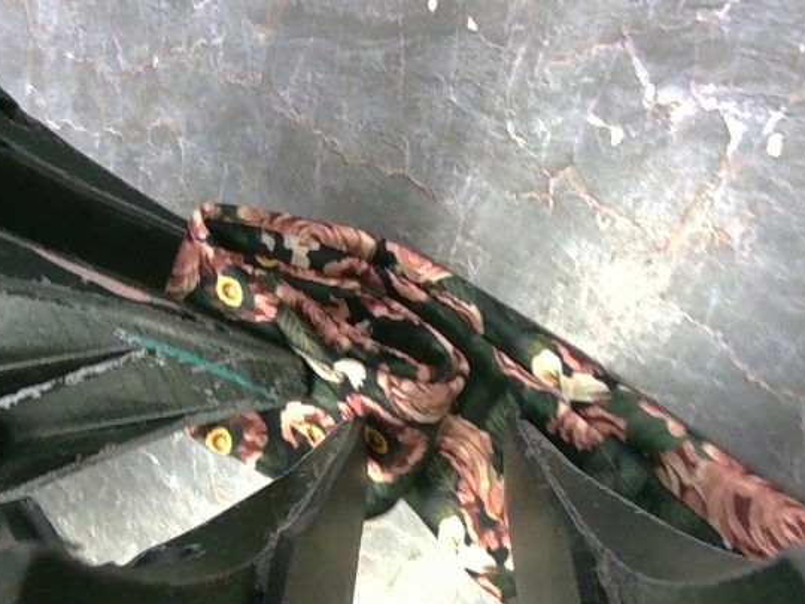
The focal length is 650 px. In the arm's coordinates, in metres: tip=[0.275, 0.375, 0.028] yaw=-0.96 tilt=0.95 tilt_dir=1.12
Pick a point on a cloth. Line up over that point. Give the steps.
Cloth: at (433, 364)
Spot straight below the gripper: (434, 432)
Offset right in the image ~ -0.001 m
Offset up in the image ~ 0.016 m
Image right, in the arm's axes = (cos(yaw), sin(yaw)) = (cos(-0.96), sin(-0.96)) = (0.574, -0.819)
Image up, in the arm's axes = (-sin(yaw), cos(yaw)) = (0.819, 0.574)
Move = offset right * image right + offset up * image up = -0.001 * (0.574, -0.819) + 0.016 * (0.819, 0.574) = (0.013, 0.010) m
New position = tip + move = (0.275, 0.375) + (0.013, 0.010) = (0.288, 0.385) m
Distance to move = sqrt(0.013**2 + 0.010**2) = 0.016 m
Lined up before moving (within 0.02 m)? 0.016 < 0.02, so yes
